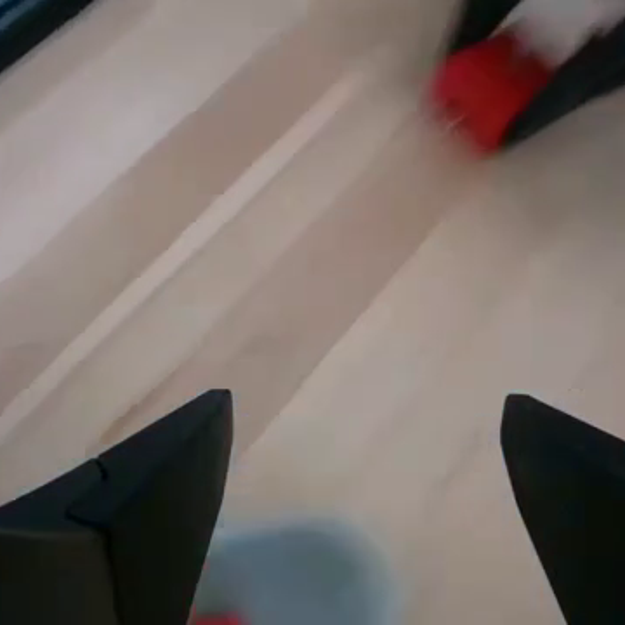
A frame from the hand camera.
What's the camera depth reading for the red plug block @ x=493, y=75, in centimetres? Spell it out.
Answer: Twenty-eight centimetres.
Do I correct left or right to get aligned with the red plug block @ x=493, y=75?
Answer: Right.
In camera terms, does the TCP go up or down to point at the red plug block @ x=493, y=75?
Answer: Up.
